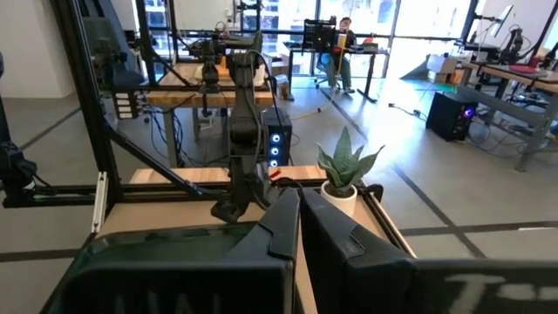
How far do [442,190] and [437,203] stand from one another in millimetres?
247

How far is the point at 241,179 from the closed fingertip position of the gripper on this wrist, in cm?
50.6

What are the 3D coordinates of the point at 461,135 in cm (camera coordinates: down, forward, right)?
(-27.6, 353.4, 232.5)

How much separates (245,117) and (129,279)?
0.588 metres

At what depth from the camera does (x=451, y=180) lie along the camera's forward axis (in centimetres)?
269.4

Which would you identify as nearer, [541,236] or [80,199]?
[80,199]

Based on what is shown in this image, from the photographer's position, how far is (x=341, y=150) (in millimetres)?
907

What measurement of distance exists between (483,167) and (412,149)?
0.712 metres

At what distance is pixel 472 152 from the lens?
3.267 metres

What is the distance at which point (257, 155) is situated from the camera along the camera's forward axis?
1.970 feet

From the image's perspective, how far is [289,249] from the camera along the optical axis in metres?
0.062

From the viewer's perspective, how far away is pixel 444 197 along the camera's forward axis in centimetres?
244.2

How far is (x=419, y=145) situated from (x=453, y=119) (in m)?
0.577

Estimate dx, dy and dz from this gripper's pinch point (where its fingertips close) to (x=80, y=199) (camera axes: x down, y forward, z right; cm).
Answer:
(13.3, 89.3, -72.5)

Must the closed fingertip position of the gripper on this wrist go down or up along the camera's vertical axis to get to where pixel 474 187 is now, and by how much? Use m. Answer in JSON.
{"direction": "down", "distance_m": 0.267}

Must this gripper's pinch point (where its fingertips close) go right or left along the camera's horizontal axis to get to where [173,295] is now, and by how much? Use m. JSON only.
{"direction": "left", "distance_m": 0.023}

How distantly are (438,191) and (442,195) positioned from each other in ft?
0.205

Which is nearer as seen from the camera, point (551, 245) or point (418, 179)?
point (551, 245)

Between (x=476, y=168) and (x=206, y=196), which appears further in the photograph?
(x=476, y=168)

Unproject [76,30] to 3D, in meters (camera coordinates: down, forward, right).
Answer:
(-0.324, 0.706, -0.515)

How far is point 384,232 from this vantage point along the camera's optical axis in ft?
2.834

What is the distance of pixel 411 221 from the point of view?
84.48 inches

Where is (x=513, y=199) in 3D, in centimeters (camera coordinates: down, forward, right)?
(37.0, 244.8, 207.8)

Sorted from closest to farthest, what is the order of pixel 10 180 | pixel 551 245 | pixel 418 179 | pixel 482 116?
pixel 10 180
pixel 551 245
pixel 418 179
pixel 482 116

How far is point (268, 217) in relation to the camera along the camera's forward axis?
7.7 centimetres

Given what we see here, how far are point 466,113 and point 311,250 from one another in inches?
161.16

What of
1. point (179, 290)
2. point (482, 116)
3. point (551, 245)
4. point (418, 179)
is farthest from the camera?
point (482, 116)
